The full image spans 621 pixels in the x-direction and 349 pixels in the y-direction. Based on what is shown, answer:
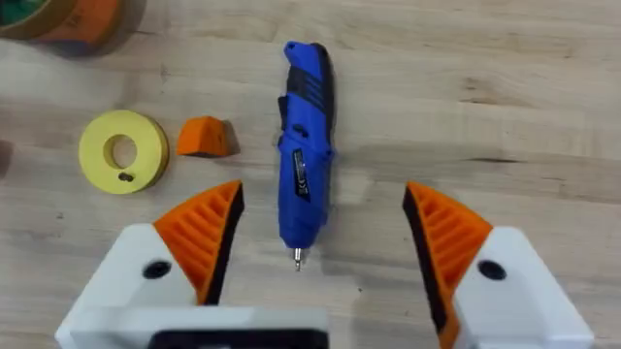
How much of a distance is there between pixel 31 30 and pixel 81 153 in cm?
12.6

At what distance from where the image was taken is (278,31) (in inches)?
15.10

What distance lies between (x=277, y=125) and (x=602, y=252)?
36.4 cm

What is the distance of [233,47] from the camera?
38.5cm

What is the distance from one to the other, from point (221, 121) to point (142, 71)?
4.13 inches

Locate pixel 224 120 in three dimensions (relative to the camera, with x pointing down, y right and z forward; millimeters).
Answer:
(-53, -98, 385)

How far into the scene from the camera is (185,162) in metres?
0.387

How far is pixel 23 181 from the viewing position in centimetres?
39.3

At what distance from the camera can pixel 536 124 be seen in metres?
0.372

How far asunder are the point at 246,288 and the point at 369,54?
28.4cm

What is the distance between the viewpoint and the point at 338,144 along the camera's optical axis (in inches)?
14.96

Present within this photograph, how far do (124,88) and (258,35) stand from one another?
0.159 metres

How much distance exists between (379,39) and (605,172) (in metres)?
0.274

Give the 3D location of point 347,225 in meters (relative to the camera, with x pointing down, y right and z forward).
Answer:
(0.060, 0.035, 0.379)

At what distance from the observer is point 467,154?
1.228 feet

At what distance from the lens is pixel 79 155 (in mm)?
391

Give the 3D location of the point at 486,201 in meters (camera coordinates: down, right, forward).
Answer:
(0.034, 0.181, 0.373)

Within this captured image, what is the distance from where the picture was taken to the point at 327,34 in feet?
1.252
